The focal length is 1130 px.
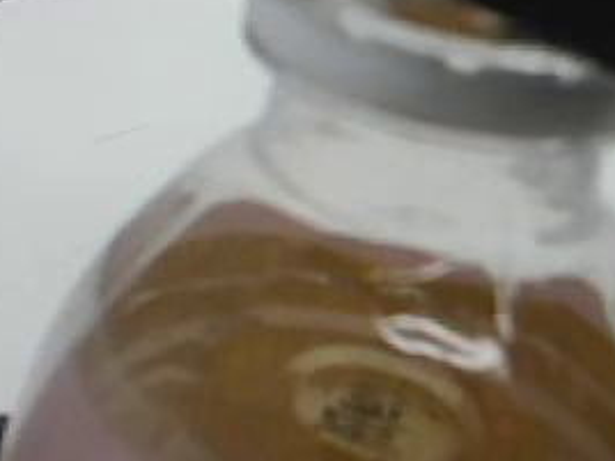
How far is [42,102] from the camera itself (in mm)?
512

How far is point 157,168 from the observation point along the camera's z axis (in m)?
0.477

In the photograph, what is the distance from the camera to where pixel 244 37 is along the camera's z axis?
62.2 cm

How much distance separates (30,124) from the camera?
490mm

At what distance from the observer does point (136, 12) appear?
62.9cm

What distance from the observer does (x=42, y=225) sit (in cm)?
42.4

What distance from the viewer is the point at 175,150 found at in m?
0.494

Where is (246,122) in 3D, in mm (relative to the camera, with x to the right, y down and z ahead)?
(-28, -51, 525)

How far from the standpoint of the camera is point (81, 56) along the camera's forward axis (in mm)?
564

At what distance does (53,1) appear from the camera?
620 millimetres
